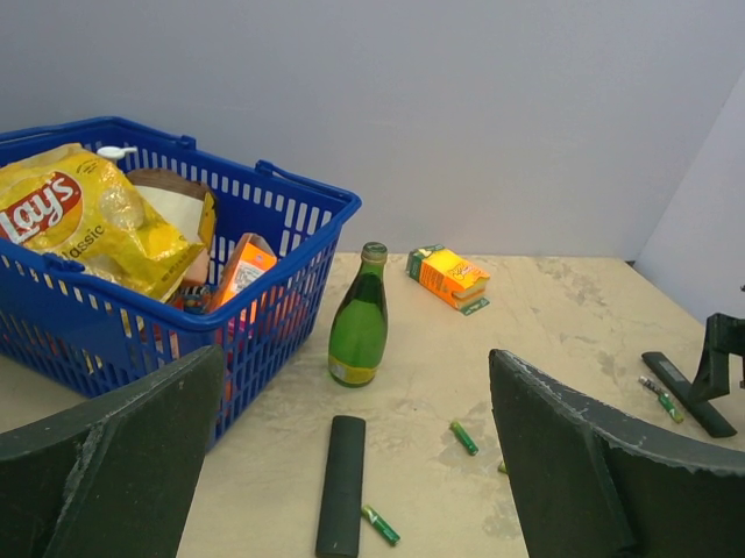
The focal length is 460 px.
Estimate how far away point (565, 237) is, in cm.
94.9
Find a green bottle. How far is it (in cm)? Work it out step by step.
Pixel: (361, 320)
Opposite edges: (338, 311), (387, 318)
Size in pixels = √((387 - 338)² + (318 - 311)²) = 49 px
Actual size ≈ 5.6 cm
Depth = focal length × actual size / size in pixels = 460 × 5.6 / 49 = 52.6 cm
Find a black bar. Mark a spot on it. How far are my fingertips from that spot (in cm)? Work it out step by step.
Where the fingertips would meet: at (354, 357), depth ≈ 14.8 cm
Black bar: at (338, 539), depth ≈ 39.4 cm
Forward = object depth - fingertip depth = 39.4 - 14.8 = 24.6 cm
Right of the fingertips ≈ -2.8 cm
Down from the fingertips ≈ 20.1 cm
Distance = √(forward² + right² + down²) = √(24.6² + (-2.8)² + 20.1²) = 31.9 cm
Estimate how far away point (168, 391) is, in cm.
10.7
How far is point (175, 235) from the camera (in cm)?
48.1
